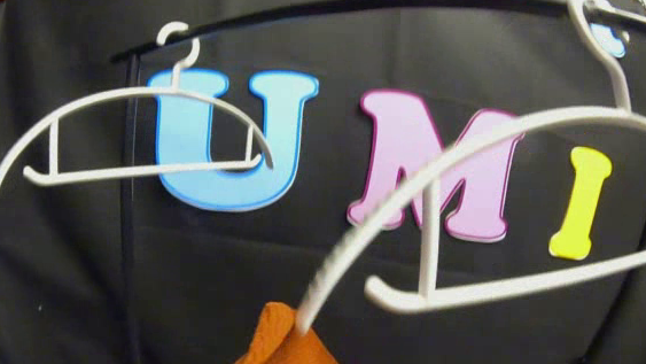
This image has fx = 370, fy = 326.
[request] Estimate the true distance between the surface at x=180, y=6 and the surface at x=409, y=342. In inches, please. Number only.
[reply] 36.6
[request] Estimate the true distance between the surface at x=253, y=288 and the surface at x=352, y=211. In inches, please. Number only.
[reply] 10.4
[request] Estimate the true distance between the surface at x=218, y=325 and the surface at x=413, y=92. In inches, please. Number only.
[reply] 26.6
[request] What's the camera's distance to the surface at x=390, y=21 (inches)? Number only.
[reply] 27.3
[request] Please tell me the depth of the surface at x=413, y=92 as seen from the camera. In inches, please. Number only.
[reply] 27.6
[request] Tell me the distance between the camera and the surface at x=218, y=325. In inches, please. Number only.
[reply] 27.2
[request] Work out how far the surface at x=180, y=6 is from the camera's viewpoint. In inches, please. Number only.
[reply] 25.4
